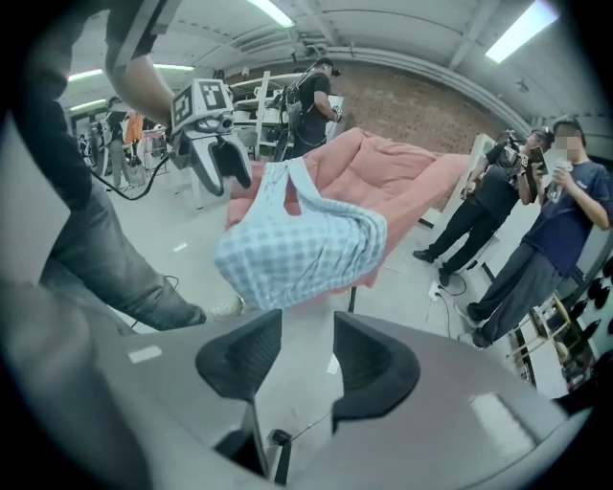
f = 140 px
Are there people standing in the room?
Yes, several people are standing in the room.

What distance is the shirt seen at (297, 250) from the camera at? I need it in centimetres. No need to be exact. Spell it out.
twenty-two centimetres

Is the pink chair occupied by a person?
No, nobody is sitting on it.

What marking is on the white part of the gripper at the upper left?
It has black-and-white square markers on it.

